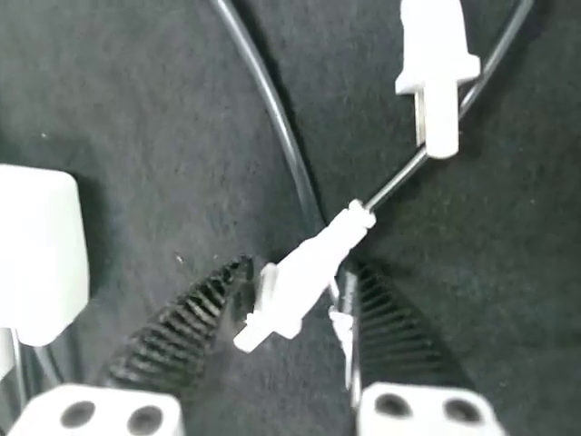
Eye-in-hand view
what depth is the white two-prong plug located at (295, 286) at
(Unit: mm) No need to be exact. ~117 mm.
What is the true 3D distance from the white socket block located at (36, 255) to the white two-prong plug located at (295, 286)? (Unit: mm) No need to be exact. ~75 mm.
The spot at pixel (572, 18) is how far from the camera? (Unit: mm) No need to be exact. ~92 mm.
In this picture, how far from the camera is the white socket block located at (36, 255)? (Unit: mm) No need to be exact. ~120 mm.
Please estimate how far the spot at pixel (528, 393) lies from the spot at pixel (352, 296). (Unit: mm) No need to be exact. ~75 mm.
